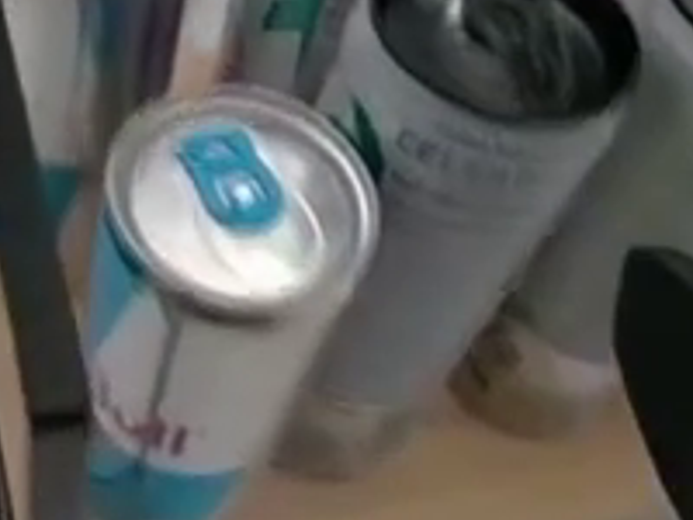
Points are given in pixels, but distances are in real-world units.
[INFO] pixel x=389, y=1 distance from pixel x=272, y=286: 65 mm
[INFO] distance camera to pixel x=8, y=182: 205 mm
[INFO] pixel x=272, y=286 depth estimate: 219 mm
[INFO] pixel x=427, y=171 z distance from camera: 233 mm
[INFO] estimated 3D distance, pixel x=441, y=15 to pixel x=372, y=507: 163 mm
